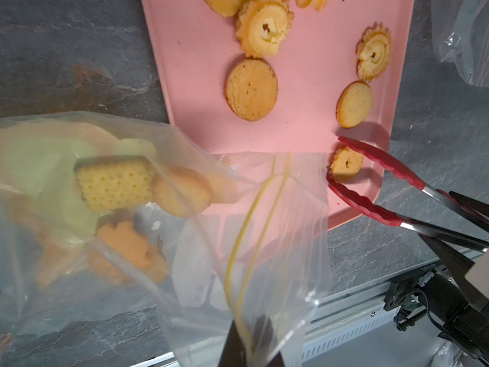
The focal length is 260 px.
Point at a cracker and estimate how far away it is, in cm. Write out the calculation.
Pixel: (115, 185)
Endpoints: (112, 163), (118, 208)
Span in pixels = √((118 - 112)² + (208 - 163)²) = 45 px
Actual span ≈ 2.9 cm
Depth = focal length × actual span / span in pixels = 260 × 2.9 / 45 = 16.8 cm
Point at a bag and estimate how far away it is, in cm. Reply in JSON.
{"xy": [92, 215], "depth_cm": 17.8}
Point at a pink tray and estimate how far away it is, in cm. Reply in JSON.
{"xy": [193, 36], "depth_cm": 16.8}
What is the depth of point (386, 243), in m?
0.393
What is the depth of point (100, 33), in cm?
14.9
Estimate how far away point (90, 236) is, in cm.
18.2
